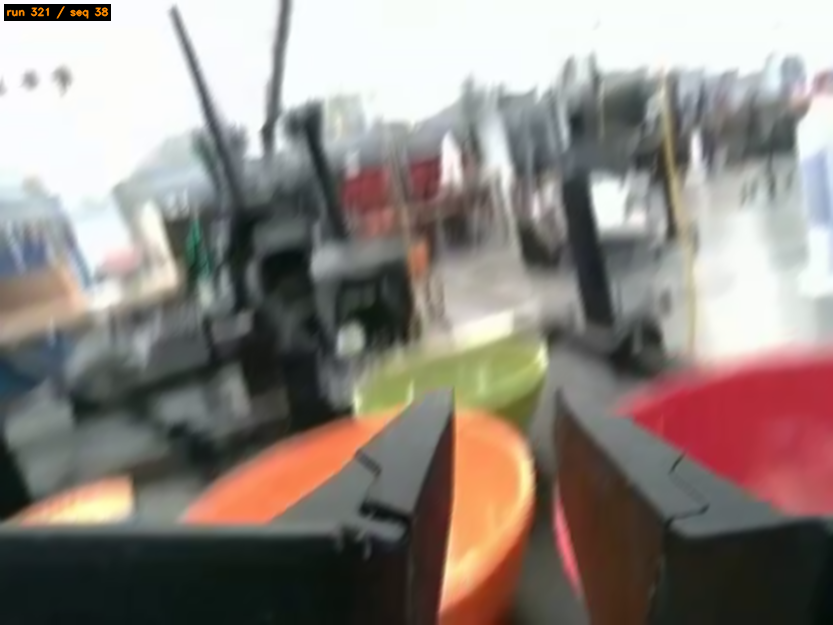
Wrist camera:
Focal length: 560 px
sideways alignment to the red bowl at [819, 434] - 7.1 inches right
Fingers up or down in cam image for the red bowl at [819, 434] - Down
